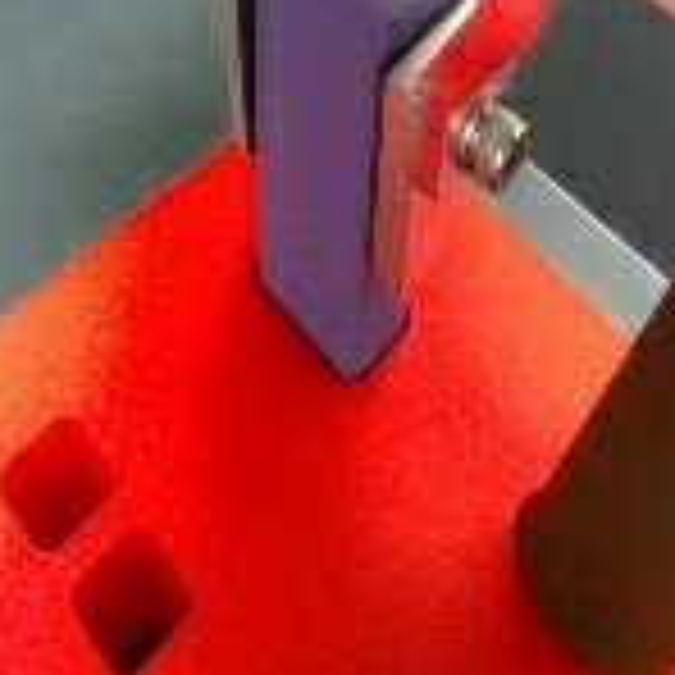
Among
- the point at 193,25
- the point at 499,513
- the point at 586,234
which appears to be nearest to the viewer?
the point at 499,513

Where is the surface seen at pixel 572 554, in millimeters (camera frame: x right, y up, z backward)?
(43, -30, -133)

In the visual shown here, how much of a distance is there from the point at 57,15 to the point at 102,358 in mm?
169

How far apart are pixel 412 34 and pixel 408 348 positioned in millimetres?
63

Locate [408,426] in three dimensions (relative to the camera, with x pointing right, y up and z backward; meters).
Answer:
(0.016, -0.015, -0.162)

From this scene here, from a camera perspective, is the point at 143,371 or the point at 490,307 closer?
the point at 143,371

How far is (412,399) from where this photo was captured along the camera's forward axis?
166 millimetres

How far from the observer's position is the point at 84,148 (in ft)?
0.823

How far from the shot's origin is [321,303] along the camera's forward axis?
0.544ft

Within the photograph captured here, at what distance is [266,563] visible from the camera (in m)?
0.143

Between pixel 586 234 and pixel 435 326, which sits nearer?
pixel 435 326

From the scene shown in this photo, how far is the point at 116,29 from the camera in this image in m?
0.280

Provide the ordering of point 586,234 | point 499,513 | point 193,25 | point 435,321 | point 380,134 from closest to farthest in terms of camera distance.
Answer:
point 380,134
point 499,513
point 435,321
point 586,234
point 193,25

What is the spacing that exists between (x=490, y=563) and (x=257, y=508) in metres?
0.049

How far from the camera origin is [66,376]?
154 millimetres

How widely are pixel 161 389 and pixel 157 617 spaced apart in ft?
0.127

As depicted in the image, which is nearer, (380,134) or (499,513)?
(380,134)

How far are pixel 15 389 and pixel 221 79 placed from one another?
153 millimetres

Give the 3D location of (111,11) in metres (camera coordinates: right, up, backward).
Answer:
(-0.093, 0.100, -0.285)

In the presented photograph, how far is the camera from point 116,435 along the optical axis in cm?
15.0

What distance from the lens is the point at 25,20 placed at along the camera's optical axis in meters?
0.276

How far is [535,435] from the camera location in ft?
0.546

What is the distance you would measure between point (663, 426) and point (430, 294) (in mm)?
80
